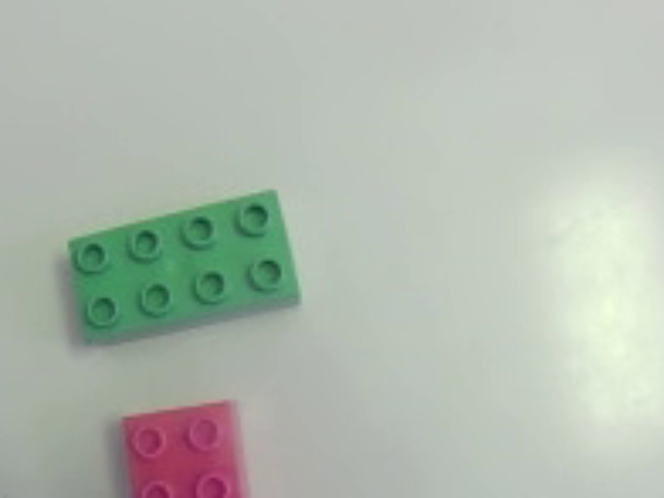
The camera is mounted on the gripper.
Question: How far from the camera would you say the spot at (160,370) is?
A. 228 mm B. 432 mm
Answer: A

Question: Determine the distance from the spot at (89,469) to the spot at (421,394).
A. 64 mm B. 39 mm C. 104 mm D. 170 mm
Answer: C

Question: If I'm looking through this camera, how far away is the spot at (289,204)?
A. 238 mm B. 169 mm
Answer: A

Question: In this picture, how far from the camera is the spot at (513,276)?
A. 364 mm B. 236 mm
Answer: B

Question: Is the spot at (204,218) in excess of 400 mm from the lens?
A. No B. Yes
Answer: A

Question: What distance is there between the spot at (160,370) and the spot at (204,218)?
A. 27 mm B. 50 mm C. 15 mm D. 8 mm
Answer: B

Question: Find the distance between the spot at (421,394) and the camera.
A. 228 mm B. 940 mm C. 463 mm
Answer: A

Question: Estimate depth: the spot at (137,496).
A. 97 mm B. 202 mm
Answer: B

